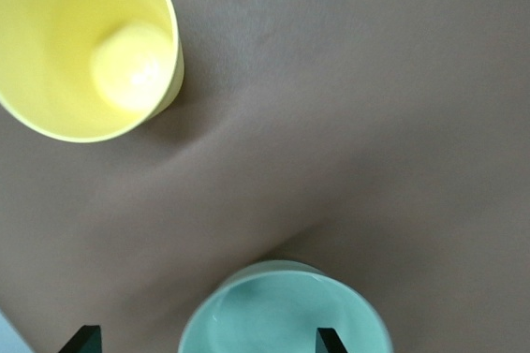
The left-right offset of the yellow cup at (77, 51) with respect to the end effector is 7.3 cm to the left.
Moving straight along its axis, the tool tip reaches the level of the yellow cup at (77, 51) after 4.0 cm.
